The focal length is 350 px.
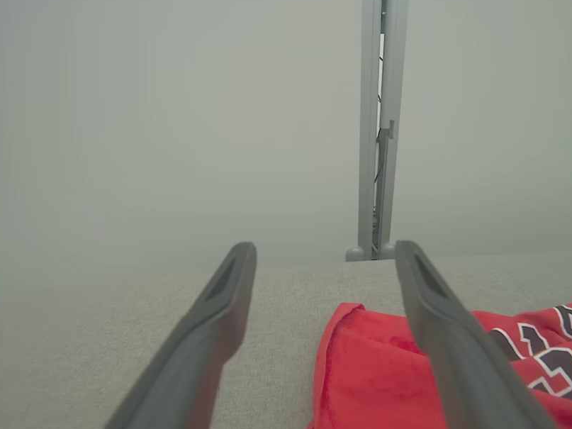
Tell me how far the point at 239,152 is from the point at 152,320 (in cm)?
37.8

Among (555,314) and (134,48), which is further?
(134,48)

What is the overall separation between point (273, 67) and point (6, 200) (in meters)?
0.580

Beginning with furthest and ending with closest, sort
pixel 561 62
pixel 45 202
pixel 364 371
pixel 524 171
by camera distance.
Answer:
pixel 45 202
pixel 524 171
pixel 561 62
pixel 364 371

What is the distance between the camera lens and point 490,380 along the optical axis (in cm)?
5.6

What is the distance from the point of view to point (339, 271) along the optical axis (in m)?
0.427

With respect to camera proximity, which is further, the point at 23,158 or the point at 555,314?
the point at 23,158

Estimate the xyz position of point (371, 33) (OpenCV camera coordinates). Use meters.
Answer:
(0.144, -0.304, 0.577)

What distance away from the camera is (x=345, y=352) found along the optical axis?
0.245m

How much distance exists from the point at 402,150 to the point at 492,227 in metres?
0.274

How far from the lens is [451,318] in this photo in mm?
70

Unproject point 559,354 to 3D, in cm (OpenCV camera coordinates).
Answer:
(18.5, 9.6, 20.7)

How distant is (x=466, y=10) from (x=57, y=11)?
0.664 m

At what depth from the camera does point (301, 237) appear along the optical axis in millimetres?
729

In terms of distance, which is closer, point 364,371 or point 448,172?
point 364,371

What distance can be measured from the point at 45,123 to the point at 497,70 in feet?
2.671

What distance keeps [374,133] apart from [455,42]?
8.10 inches

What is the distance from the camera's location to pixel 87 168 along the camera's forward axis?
695 mm

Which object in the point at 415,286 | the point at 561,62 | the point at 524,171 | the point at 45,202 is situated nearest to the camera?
the point at 415,286

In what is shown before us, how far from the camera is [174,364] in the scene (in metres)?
0.066

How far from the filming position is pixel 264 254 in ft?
2.436

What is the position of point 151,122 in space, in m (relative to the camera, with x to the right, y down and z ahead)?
(-0.237, -0.163, 0.654)

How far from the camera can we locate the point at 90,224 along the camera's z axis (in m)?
0.742
